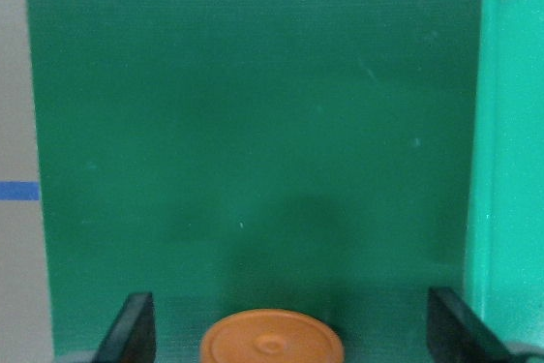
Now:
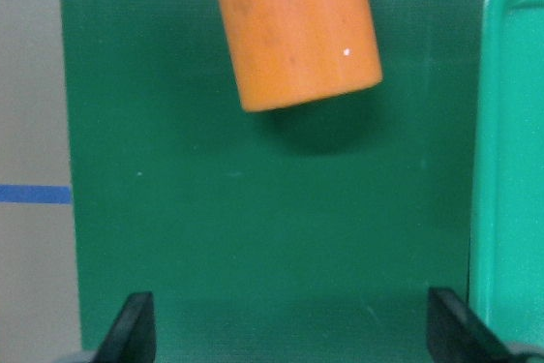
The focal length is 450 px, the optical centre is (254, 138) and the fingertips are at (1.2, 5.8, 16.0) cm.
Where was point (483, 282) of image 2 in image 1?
[478, 273]
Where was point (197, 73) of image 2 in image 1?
[175, 66]
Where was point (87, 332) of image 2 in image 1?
[61, 334]
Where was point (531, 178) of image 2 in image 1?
[530, 167]
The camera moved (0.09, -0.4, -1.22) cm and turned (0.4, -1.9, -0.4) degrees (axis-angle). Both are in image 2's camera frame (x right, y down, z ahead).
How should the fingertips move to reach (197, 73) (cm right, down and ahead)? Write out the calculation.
In image 1: (175, 66)
Lens distortion: small
Without the rotation = (175, 66) rotated by (-0.4, 1.9, 0.4) degrees = (191, 69)
Disparity in x = 191 - 197 = -6 px, too small to triangulate
Estimated depth ~ 16.9 cm
Right of the camera = (x - centre x) * depth / focal length = (197 - 254) * 16.9 / 450 = -2.1 cm
Down from the camera = (y - centre y) * depth / focal length = (73 - 138) * 16.9 / 450 = -2.4 cm
From the fingertips = (right, down, depth) - fingertips = (-2.1, -2.4, 16.9) - (1.2, 5.8, 16.0) = (-3.3, -8.2, 0.9) cm
If I closed now, would that point be between the fingertips? no
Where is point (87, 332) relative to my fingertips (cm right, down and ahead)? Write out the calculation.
In image 1: (61, 334)
Lens distortion: small
Without the rotation = (61, 334) rotated by (-0.4, 1.9, 0.4) degrees = (77, 334)
Disparity in x = 77 - 87 = -10 px
Pixels from centre = 77 - 254 = -177 px
Depth = (focal length * move right - pixels from centre * move ahead) / disparity = (450 * 0.09 - (-177) * (-1.22)) / (-10) = (40.5 - 215.94) / (-10) = -175.44 / (-10) = 17.5 cm
Right of the camera = (x - centre x) * depth / focal length = (87 - 254) * 17.5 / 450 = -6.5 cm
Down from the camera = (y - centre y) * depth / focal length = (332 - 138) * 17.5 / 450 = 7.5 cm
From the fingertips = (right, down, depth) - fingertips = (-6.5, 7.5, 17.5) - (1.2, 5.8, 16.0) = (-7.7, 1.7, 1.5) cm
If I closed now, would that point be between the fingertips? no
